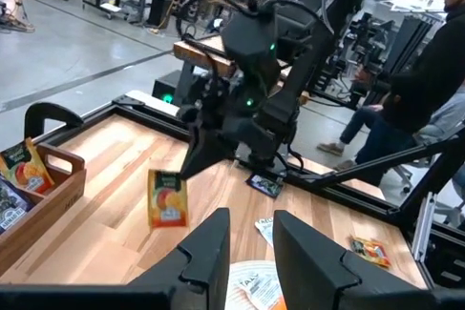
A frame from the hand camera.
Question: Find how much the wooden tray at (3, 248) is above or below the end effector axis, per the wrist camera. I need it in inches.
Answer: down 5.0

Question: left shift needed to align gripper with the wooden tray at (3, 248)? Yes or no?
Answer: Yes.

Question: If the hand keeps moving straight where it points, how far until the fingertips are level with the wooden tray at (3, 248) (inches)? Just the number.
Answer: 6.8

